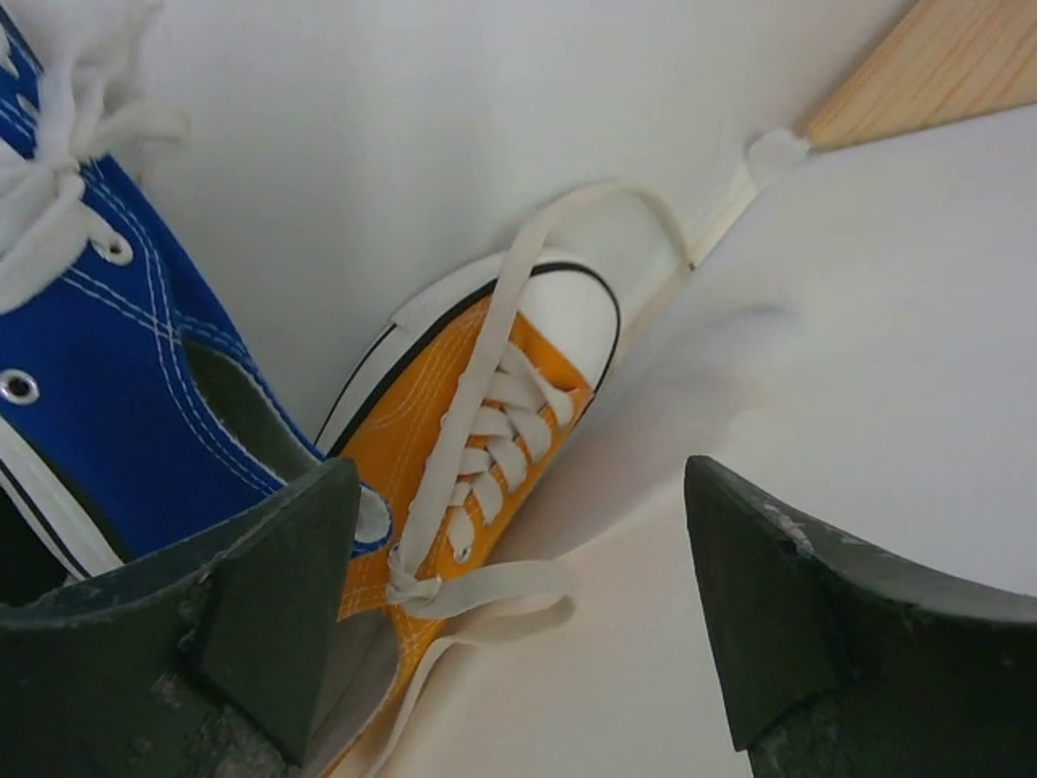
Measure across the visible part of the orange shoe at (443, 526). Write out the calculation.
True size ≈ 22.2 cm
Edges: (381, 708), (556, 203)
Size in pixels = √((556 − 381)² + (708 − 203)²) = 534 px
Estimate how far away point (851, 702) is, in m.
0.072
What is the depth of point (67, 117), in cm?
14.3
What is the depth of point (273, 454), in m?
0.166
